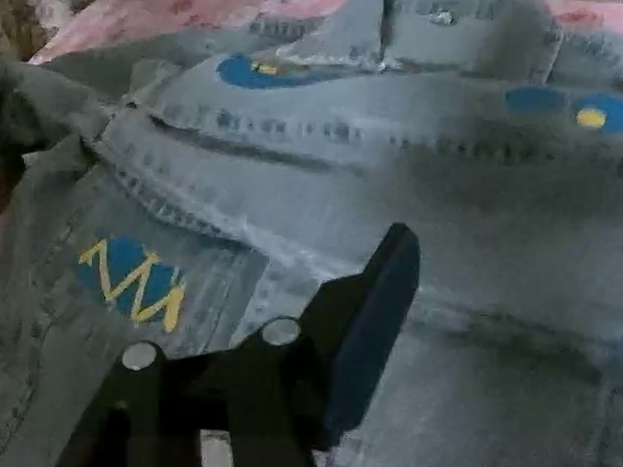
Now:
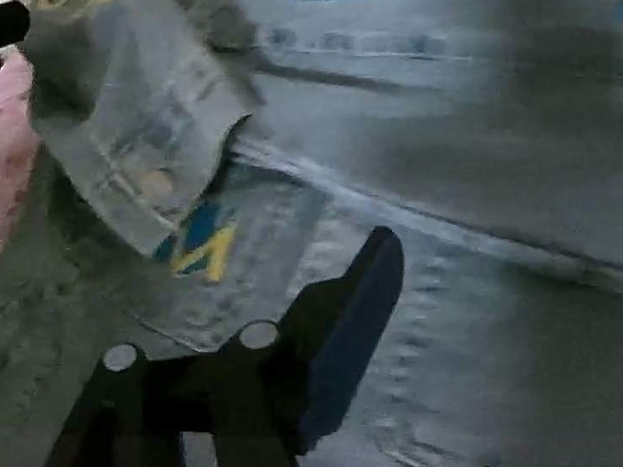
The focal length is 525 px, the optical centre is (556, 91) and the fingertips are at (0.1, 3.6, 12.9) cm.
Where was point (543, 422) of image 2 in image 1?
[444, 452]
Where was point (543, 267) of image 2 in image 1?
[446, 321]
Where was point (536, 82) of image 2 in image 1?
[442, 163]
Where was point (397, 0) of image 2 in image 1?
[325, 90]
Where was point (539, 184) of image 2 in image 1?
[443, 251]
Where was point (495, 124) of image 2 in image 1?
[409, 199]
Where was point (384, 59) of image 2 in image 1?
[314, 142]
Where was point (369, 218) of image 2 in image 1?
[300, 279]
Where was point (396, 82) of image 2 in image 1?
[324, 161]
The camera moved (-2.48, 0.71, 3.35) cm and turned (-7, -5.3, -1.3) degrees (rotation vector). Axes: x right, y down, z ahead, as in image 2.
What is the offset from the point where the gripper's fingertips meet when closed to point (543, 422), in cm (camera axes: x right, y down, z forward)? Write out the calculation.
Match in image 1: (444, 452)
Lens distortion: too large to triangulate
Depth ≈ 14.2 cm
Right of the camera ≈ -0.4 cm
Down from the camera ≈ 10.5 cm
Offset = (right, down, depth) - fingertips = (-0.4, 10.5, 14.2) - (0.1, 3.6, 12.9) = (-0.5, 6.9, 1.3) cm
Is that point where the fingertips would close? no
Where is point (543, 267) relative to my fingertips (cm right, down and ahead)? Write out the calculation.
Match in image 1: (446, 321)
Lens distortion: too large to triangulate
Depth ≈ 17.5 cm
Right of the camera ≈ -0.5 cm
Down from the camera ≈ 6.1 cm
Offset = (right, down, depth) - fingertips = (-0.5, 6.1, 17.5) - (0.1, 3.6, 12.9) = (-0.6, 2.5, 4.6) cm
Is that point where the fingertips would close? no
